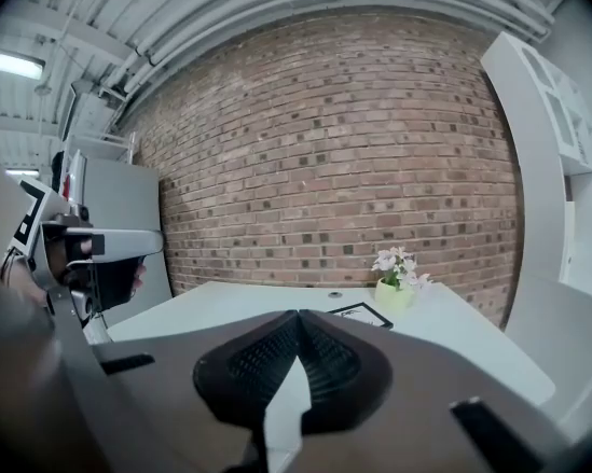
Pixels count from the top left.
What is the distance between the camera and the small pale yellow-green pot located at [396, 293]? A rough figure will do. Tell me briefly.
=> It's 456 millimeters away.
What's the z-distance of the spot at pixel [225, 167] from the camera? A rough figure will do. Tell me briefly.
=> About 794 millimeters.
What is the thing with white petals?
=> a potted flower plant
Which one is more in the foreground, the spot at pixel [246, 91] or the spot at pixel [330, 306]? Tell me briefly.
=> Going with the spot at pixel [330, 306].
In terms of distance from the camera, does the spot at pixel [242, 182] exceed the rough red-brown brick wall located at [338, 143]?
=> yep
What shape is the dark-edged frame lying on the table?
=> rectangular
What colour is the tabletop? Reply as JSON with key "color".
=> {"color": "white"}
